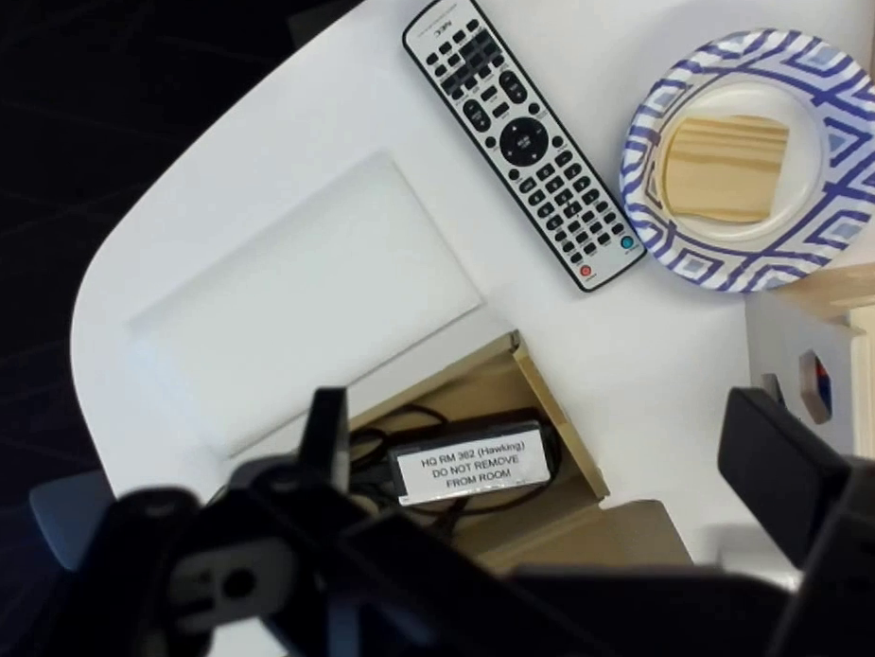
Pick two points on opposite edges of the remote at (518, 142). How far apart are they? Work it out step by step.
Physical span ~ 5.0 cm
Edges: (490, 164), (556, 116)
Span in pixels = sqrt((556 - 490)**2 + (164 - 116)**2) = 82 px
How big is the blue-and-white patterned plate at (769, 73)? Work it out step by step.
Physical span ~ 15.0 cm
Edges: (687, 58), (826, 263)
Span in pixels = sqrt((826 - 687)**2 + (263 - 58)**2) = 248 px
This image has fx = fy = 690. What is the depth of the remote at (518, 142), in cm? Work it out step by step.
Distance = focal length * physical span / span in pixels = 690 * 5.0 / 82 = 42.1 cm
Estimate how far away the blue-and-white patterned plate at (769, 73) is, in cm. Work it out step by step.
Distance = focal length * physical span / span in pixels = 690 * 15.0 / 248 = 41.7 cm
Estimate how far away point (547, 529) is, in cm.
47.9
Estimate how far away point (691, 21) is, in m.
0.426
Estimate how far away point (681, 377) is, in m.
0.479
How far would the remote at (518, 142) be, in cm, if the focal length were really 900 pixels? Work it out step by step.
Distance = focal length * physical span / span in pixels = 900 * 5.0 / 82 = 54.9 cm
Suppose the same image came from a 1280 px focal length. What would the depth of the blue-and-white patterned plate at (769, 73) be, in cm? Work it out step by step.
Distance = focal length * physical span / span in pixels = 1280 * 15.0 / 248 = 77.4 cm
